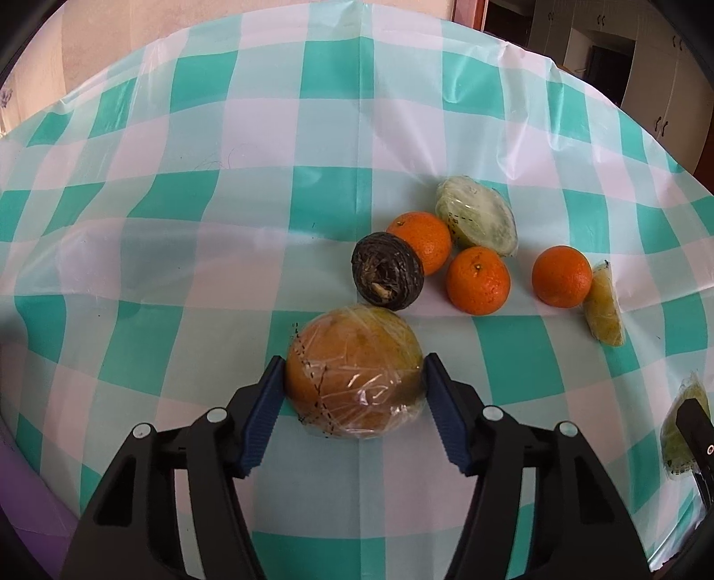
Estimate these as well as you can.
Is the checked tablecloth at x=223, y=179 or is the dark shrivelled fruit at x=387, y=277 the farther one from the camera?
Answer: The farther one is the checked tablecloth.
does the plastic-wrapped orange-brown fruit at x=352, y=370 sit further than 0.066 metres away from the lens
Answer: Yes.
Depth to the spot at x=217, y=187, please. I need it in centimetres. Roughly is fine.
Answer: That's 17 centimetres.
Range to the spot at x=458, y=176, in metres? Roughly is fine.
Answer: About 0.16 metres from the camera.
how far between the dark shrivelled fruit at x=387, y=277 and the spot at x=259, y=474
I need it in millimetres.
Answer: They're about 109 millimetres apart.
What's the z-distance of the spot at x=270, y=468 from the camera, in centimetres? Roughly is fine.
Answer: Around 10 centimetres.
